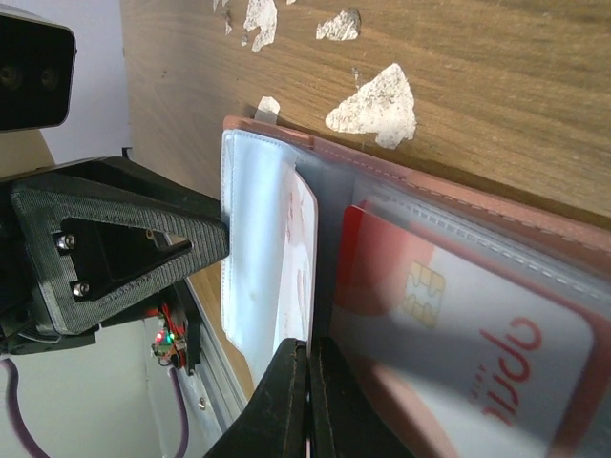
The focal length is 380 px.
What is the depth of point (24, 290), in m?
0.151
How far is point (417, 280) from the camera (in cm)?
7.7
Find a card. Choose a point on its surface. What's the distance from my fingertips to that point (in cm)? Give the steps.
Where the fingertips would meet: pixel (308, 358), depth: about 9.6 cm
Card: pixel (489, 355), depth: about 6.6 cm
Ahead = object depth - fingertip depth = 6.6 - 9.6 = -3.0 cm
Right of the fingertips: about 3.2 cm
Down from the fingertips: about -1.1 cm
Distance = sqrt(ahead^2 + right^2 + down^2) = sqrt((-3.0)^2 + 3.2^2 + (-1.1)^2) = 4.5 cm
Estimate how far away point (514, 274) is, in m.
0.061
